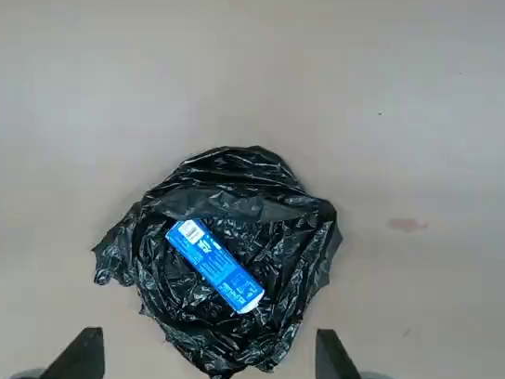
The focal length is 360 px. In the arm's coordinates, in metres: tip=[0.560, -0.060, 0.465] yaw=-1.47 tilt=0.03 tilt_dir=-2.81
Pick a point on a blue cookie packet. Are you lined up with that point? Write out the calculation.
Blue cookie packet: at (216, 267)
Where the gripper would land: (227, 215)
Error right in the picture ≈ -0.020 m
Error up in the picture ≈ -0.094 m
Picture right, in the arm's axes = (cos(yaw), sin(yaw)) = (cos(-1.47), sin(-1.47)) = (0.101, -0.995)
Picture up, in the arm's axes = (-sin(yaw), cos(yaw)) = (0.995, 0.101)
Move = error right × picture right + error up × picture up = -0.020 × (0.101, -0.995) + (-0.094) × (0.995, 0.101) = (-0.096, 0.010) m
New position = tip + move = (0.560, -0.060) + (-0.096, 0.010) = (0.464, -0.050) m
Length of the move = √((-0.096)² + 0.010²) = 0.097 m
Lined up (within 0.02 m)? 0.097 ≥ 0.02, so no
